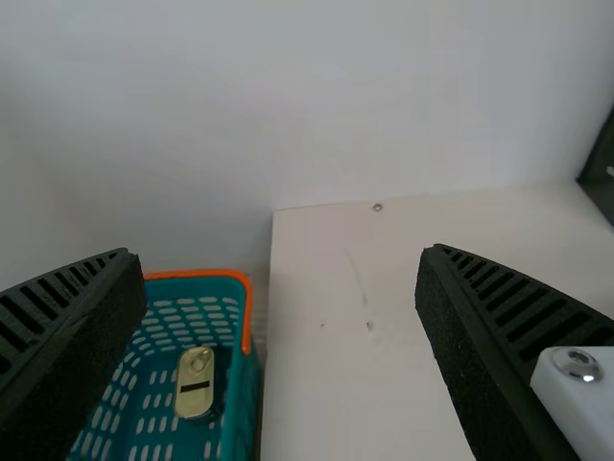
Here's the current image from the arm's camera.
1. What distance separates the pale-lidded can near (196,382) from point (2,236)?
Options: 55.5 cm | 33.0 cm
33.0 cm
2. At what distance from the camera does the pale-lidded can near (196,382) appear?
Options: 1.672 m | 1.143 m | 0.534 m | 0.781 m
0.534 m
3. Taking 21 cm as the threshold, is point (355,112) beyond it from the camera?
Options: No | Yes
Yes
